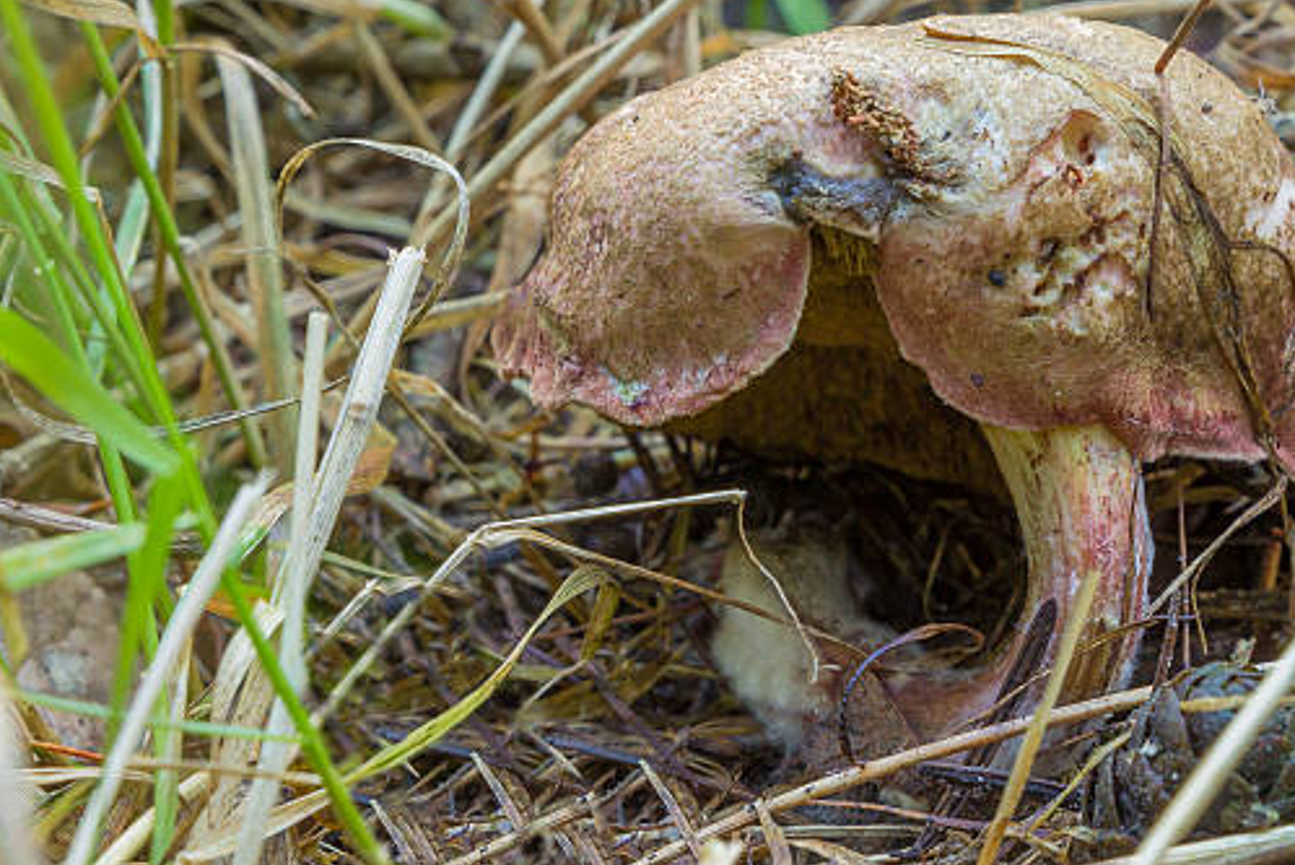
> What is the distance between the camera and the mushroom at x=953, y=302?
14.1 cm
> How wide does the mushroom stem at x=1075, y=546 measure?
1.0 cm
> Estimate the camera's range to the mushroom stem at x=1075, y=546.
15.0 cm
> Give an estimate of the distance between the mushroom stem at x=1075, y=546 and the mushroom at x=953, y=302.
2.3 cm
